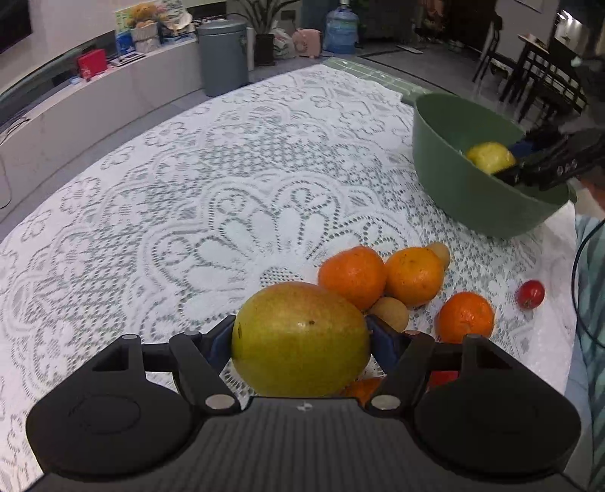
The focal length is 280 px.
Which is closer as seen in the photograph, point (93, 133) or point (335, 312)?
point (335, 312)

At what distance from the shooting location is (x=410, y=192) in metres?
0.266

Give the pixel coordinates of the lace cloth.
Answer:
(227, 196)

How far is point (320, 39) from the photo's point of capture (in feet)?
5.464

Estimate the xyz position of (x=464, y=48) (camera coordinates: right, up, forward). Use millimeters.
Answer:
(2895, 3703, 3476)

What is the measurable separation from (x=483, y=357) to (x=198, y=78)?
1.679 metres

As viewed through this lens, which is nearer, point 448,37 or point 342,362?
point 342,362

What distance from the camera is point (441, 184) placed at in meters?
0.222

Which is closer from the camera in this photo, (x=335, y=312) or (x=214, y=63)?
(x=335, y=312)

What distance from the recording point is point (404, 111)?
1.265ft

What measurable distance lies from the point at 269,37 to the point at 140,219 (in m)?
1.840

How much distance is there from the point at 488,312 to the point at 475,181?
0.333 feet

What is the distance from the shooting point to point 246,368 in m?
0.112

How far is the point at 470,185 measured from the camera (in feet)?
0.638

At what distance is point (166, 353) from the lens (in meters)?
0.087

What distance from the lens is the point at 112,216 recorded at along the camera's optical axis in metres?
0.225

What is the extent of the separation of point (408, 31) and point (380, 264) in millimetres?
3776

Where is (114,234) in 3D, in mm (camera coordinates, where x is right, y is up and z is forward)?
(-172, 17, 213)

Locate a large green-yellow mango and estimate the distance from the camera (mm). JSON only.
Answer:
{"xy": [300, 338], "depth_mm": 106}
